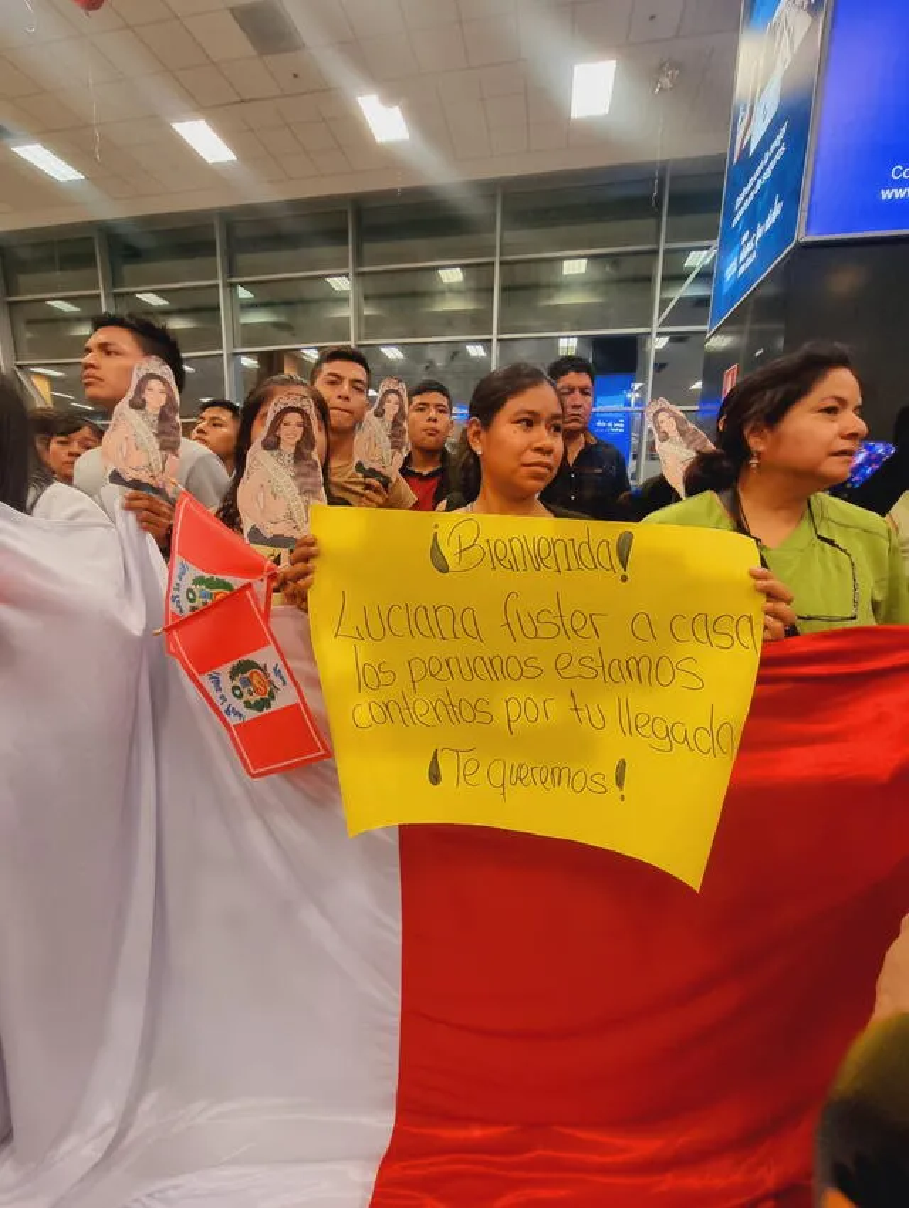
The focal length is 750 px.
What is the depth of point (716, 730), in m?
1.01
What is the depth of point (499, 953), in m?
1.14
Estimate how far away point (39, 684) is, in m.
1.13
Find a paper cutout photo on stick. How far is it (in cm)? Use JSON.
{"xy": [283, 476], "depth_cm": 116.7}
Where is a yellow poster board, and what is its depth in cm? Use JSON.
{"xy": [536, 673], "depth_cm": 105.6}
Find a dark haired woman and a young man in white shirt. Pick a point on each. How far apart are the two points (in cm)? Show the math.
Dark haired woman: at (510, 445), depth ≈ 142.3 cm
Young man in white shirt: at (111, 388), depth ≈ 148.6 cm
Offset in the image plane ≈ 80.0 cm
Depth offset = 148.6 − 142.3 = 6.3 cm
Straight-line distance = √(offset in the image plane² + depth offset²) = √(80.0² + 6.3²) = 80.2 cm
